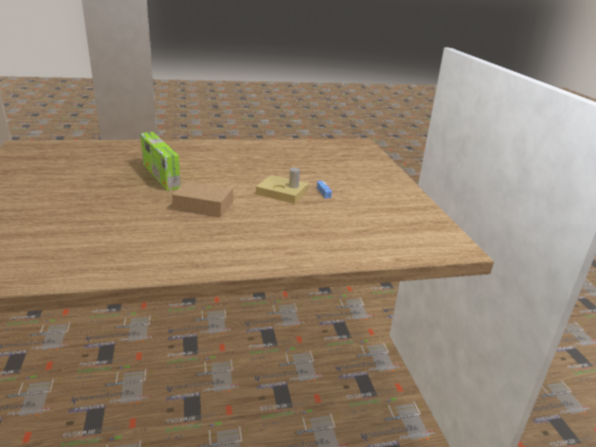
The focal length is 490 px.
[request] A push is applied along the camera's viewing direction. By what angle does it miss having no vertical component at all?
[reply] 28°.
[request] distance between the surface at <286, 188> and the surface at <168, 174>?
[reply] 24.5 centimeters.
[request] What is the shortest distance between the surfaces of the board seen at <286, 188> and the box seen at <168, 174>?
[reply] 15.9 centimeters.
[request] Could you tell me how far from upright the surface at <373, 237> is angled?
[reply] 90°.
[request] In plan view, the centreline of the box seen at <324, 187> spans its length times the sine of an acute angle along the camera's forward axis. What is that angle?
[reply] 73°.
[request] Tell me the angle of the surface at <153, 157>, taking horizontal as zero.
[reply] 90°.
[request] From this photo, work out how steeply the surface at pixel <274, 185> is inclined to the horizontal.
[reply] 5°.
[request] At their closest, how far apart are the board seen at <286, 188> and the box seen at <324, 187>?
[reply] 2.4 centimeters.
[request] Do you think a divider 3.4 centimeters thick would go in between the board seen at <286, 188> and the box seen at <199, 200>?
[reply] Yes.
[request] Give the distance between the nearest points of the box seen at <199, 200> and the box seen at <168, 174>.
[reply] 3.7 centimeters.
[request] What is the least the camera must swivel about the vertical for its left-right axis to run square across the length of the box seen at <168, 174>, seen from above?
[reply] 34°.
